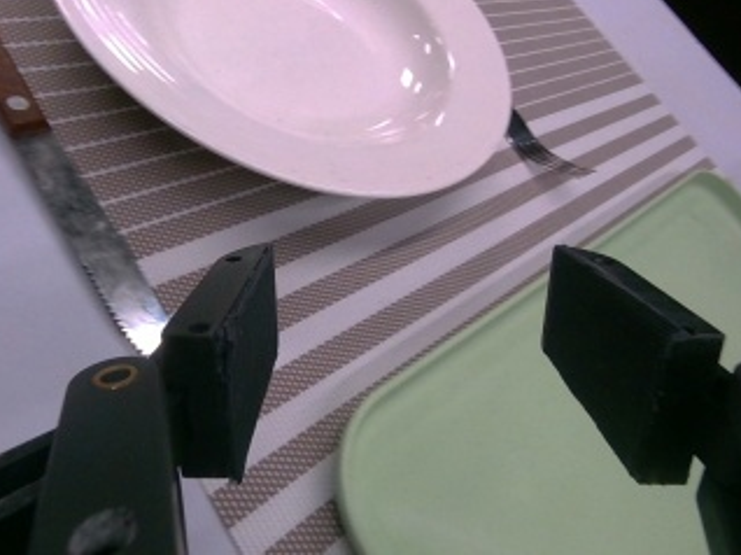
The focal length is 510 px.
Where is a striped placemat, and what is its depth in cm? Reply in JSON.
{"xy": [427, 250], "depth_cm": 23.5}
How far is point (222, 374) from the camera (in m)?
0.07
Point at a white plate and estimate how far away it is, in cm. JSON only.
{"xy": [299, 75], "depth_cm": 24.1}
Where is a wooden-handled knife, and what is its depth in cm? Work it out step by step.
Position in the image: (43, 145)
Endpoints: (30, 179), (66, 157)
Size in pixels = √((66 − 30)² + (179 − 157)²) = 42 px
True size ≈ 1.4 cm
Distance from the camera = focal length × true size ÷ size in pixels = 510 × 1.4 ÷ 42 = 17.0 cm
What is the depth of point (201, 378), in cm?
7.1
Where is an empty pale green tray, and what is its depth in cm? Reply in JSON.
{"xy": [520, 460], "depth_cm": 19.9}
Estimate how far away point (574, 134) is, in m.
0.34
